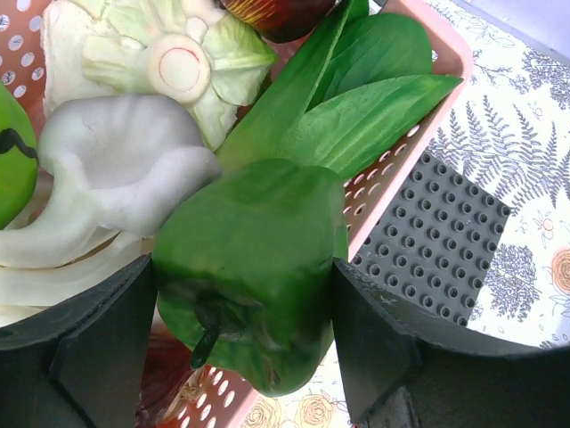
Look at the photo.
* **the red apple at pixel (283, 20) lateral offset from the fingertips:** 2.0 cm to the right
* **finger-to-glossy green plastic pepper at pixel (252, 238) gap:** 3.4 cm
* **the red apple at pixel (283, 20) approach depth from the gripper tips:** 11.7 cm
